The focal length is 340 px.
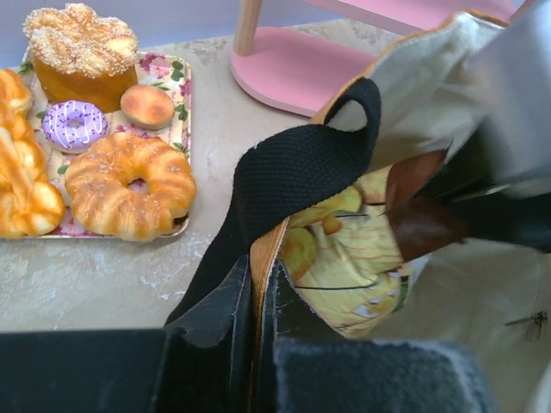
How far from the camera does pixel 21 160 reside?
13.95 inches

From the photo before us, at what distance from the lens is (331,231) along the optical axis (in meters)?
0.208

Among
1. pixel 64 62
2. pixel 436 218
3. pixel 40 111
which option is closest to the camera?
pixel 436 218

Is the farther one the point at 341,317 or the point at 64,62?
the point at 64,62

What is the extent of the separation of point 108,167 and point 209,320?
1.129ft

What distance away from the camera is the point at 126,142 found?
388mm

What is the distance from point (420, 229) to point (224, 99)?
16.27 inches

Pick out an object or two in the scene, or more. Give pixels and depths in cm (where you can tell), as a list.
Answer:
- purple doughnut (75, 123): 39.0 cm
- cupcake (82, 52): 37.7 cm
- black strap (293, 181): 11.5 cm
- glazed ring doughnut (129, 184)
- small orange bun (148, 105): 42.5 cm

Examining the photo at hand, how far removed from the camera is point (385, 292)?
20.2 centimetres

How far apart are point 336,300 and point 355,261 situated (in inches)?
1.05

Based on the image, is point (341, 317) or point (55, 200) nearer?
point (341, 317)

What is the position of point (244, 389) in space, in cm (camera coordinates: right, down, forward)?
(-0.7, 3.5, 6.5)

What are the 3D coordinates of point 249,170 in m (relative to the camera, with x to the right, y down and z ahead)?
(-0.012, -0.014, 0.123)

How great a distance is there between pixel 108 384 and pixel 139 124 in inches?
17.63

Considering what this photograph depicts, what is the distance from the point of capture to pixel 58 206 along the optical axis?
0.354m

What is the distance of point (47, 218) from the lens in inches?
13.42

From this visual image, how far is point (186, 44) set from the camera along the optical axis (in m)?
0.547

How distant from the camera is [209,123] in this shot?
0.485m
